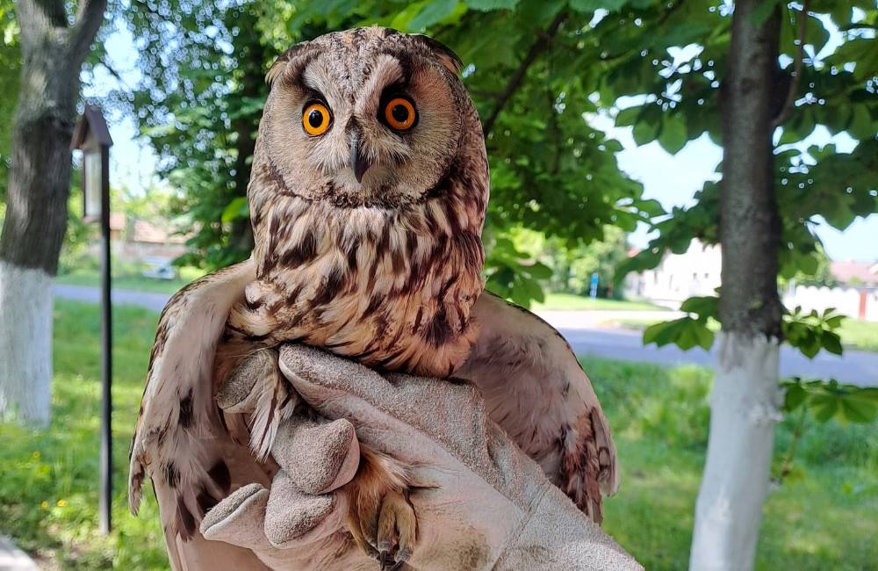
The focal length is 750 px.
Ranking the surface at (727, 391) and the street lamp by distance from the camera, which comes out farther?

The street lamp

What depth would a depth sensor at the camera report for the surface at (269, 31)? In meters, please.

About 4.91 m

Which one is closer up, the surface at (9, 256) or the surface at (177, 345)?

The surface at (177, 345)

